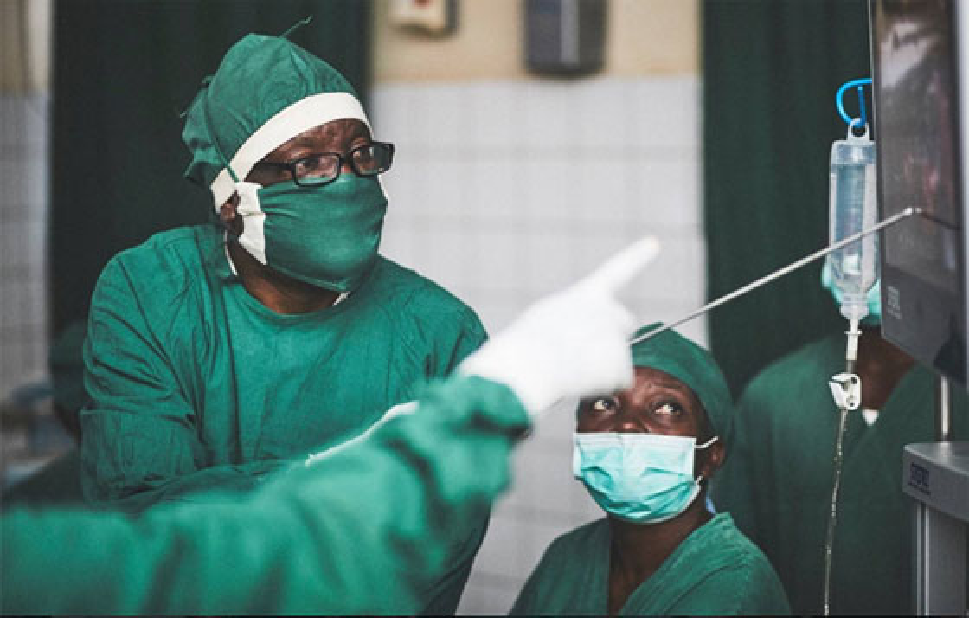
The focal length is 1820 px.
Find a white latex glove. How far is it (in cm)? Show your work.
Position in the image: (568, 338)
Edge pixels: (507, 385), (658, 251)
Apparent span = sqrt((658 - 507)^2 + (385 - 251)^2) = 202 px
Actual span: about 17.5 cm
Distance = focal length * actual span / apparent span = 1820 * 17.5 / 202 = 157.7 cm
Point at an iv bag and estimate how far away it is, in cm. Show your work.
Position in the image: (853, 220)
Edge pixels: (852, 123), (855, 319)
Apparent span = sqrt((855 - 852)^2 + (319 - 123)^2) = 196 px
Actual span: about 20.9 cm
Distance = focal length * actual span / apparent span = 1820 * 20.9 / 196 = 194.1 cm
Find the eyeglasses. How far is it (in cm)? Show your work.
Position in the image: (334, 165)
Edge pixels: (258, 165), (391, 156)
Apparent span = sqrt((391 - 258)^2 + (165 - 156)^2) = 133 px
Actual span: about 15.3 cm
Distance = focal length * actual span / apparent span = 1820 * 15.3 / 133 = 209.4 cm
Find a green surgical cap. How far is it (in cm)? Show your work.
Position in the image: (258, 103)
Edge pixels: (186, 170), (326, 63)
Apparent span = sqrt((326 - 186)^2 + (170 - 63)^2) = 176 px
Actual span: about 20.1 cm
Distance = focal length * actual span / apparent span = 1820 * 20.1 / 176 = 207.9 cm
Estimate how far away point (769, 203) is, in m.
2.987
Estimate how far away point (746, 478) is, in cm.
280.1
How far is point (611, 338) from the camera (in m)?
1.587
